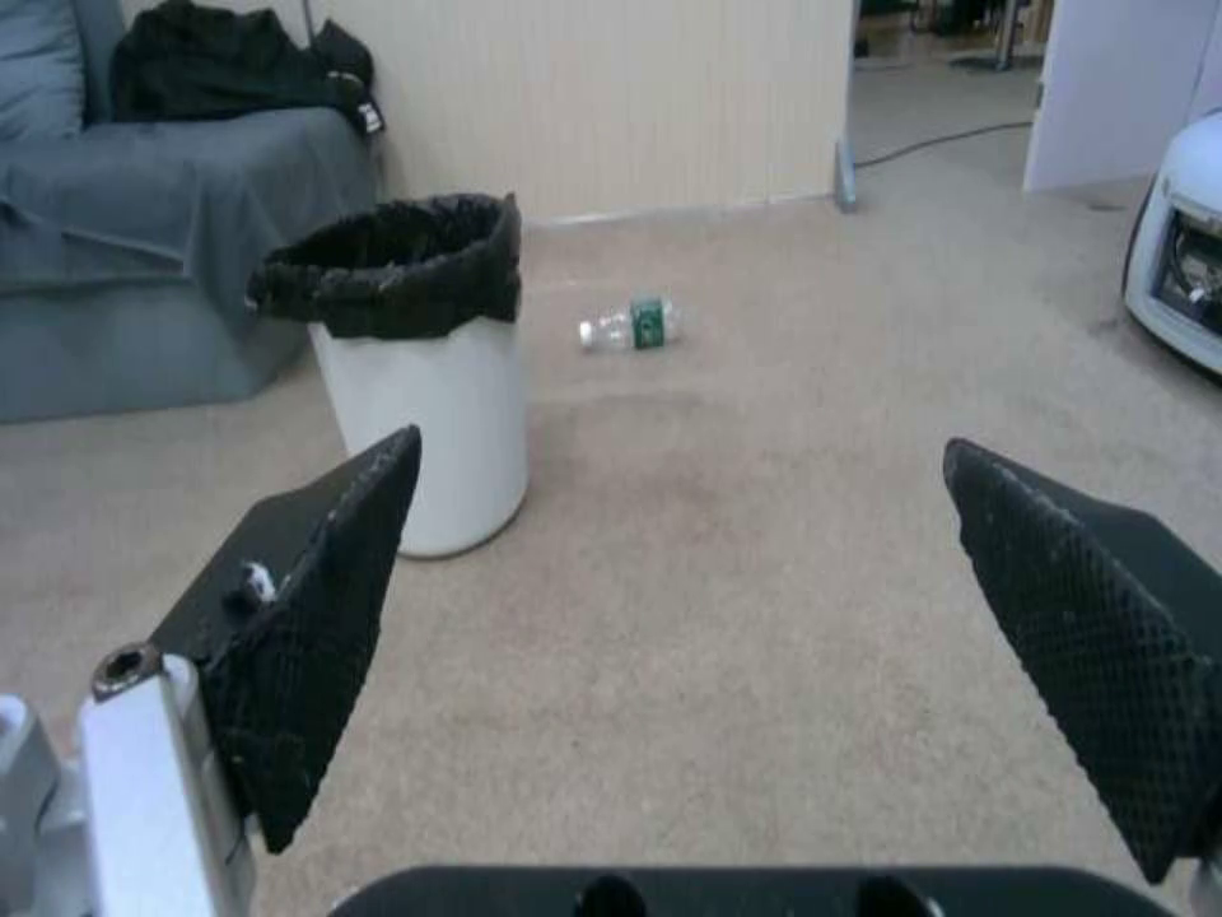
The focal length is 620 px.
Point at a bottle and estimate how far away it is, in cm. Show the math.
Position in the image: (642, 326)
Opposite edges: (579, 330), (679, 320)
Span in the image = √((679 − 579)² + (330 − 320)²) = 100 px
Physical span ≈ 16.9 cm
Distance = focal length × physical span ÷ span in the image = 620 × 16.9 ÷ 100 = 104.8 cm
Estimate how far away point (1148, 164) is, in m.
1.53
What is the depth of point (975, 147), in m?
1.88
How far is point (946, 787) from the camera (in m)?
0.44
